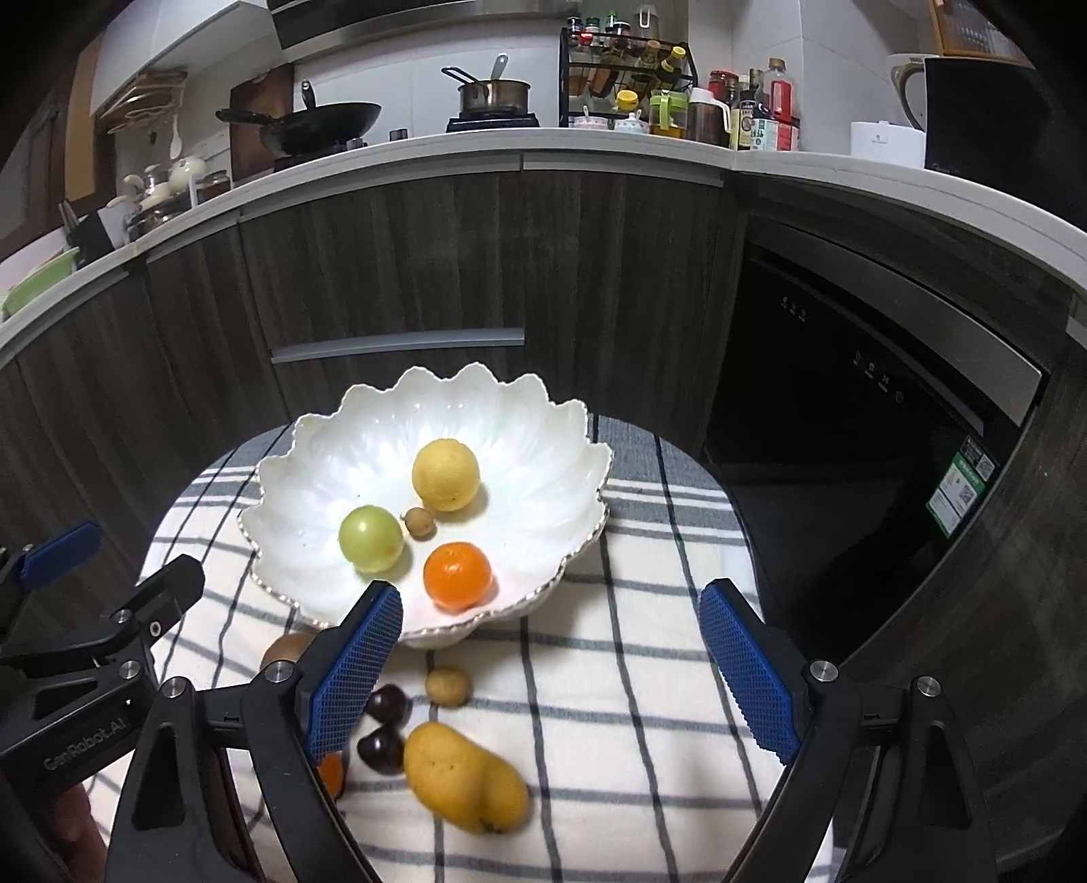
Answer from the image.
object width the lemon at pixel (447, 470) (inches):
2
